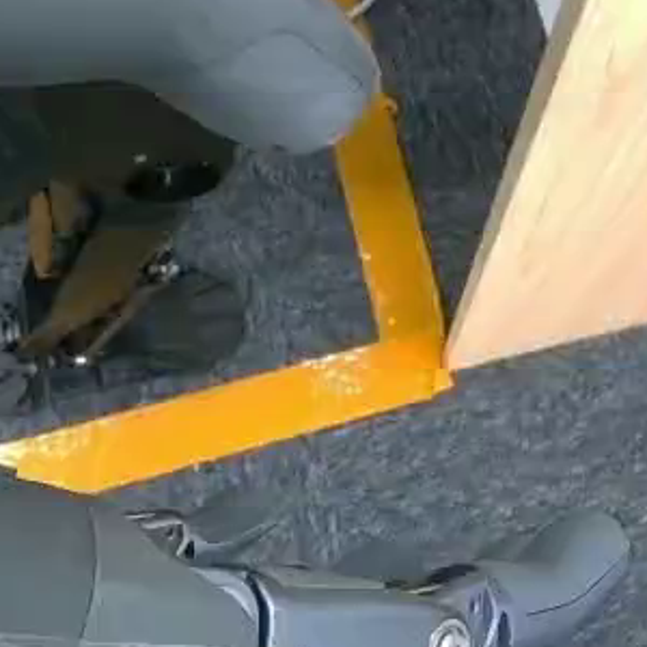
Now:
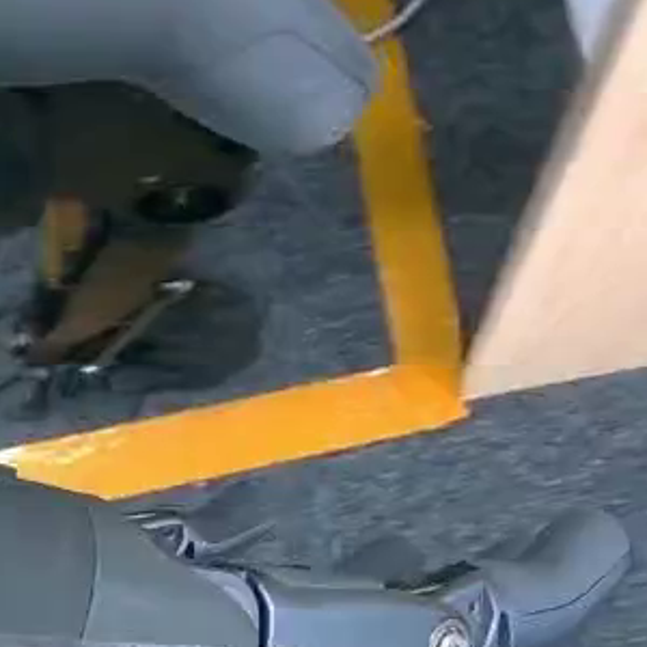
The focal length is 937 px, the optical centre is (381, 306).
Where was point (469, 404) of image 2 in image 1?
[453, 375]
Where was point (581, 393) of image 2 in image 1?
[561, 358]
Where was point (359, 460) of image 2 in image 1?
[349, 436]
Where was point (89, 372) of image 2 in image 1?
[79, 363]
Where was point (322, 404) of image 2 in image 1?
[310, 383]
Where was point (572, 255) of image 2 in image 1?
[547, 216]
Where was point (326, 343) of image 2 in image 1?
[311, 324]
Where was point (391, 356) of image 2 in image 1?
[374, 333]
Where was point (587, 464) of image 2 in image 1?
[572, 427]
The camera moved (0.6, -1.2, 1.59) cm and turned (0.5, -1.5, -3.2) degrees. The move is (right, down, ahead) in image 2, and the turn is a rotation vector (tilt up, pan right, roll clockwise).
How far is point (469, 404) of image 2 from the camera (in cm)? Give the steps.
Same point in image 1: (453, 375)
Lens distortion: small
With the camera's turn undone = (453, 375) rotated by (-0.5, 1.5, 3.2) degrees = (474, 388)
Parallax in y = 388 - 404 = -16 px
Pixels from centre = 388 - 306 = 82 px
Depth = (focal length · move down - pixels from centre · move ahead) / parallax = (937 · (-1.2) - 82 · 1.59) / (-16) = (-1124.4 - 130.38) / (-16) = -1254.78 / (-16) = 78.4 cm
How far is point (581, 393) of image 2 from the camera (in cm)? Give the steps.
Same point in image 1: (561, 358)
Lens distortion: small
With the camera's turn undone = (561, 358) rotated by (-0.5, 1.5, 3.2) degrees = (583, 377)
Parallax in y = 377 - 393 = -16 px
Pixels from centre = 377 - 306 = 71 px
Depth = (focal length · move down - pixels from centre · move ahead) / parallax = (937 · (-1.2) - 71 · 1.59) / (-16) = (-1124.4 - 112.89) / (-16) = -1237.29 / (-16) = 77.3 cm
